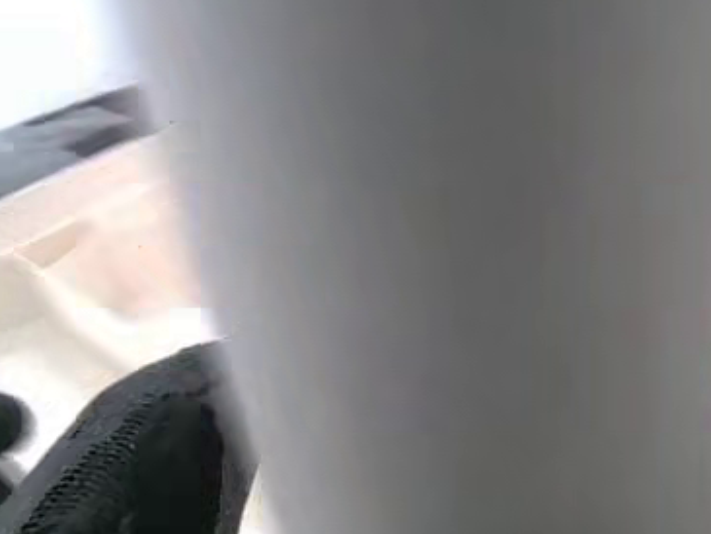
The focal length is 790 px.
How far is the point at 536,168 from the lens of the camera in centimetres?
5.2

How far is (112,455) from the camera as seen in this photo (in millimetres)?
71

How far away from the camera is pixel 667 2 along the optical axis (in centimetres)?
4.5

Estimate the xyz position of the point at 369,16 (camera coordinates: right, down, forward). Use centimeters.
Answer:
(0.1, -1.6, 5.0)

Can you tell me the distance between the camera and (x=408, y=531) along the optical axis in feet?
0.22

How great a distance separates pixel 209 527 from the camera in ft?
0.26

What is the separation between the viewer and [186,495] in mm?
75

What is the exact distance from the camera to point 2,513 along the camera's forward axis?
70 millimetres

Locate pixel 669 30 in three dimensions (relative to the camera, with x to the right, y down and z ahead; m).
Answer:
(0.019, -0.015, 0.047)

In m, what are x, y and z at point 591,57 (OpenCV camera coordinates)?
(0.015, -0.013, 0.048)

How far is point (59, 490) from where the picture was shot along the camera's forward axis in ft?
0.22

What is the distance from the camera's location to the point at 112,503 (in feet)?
0.22
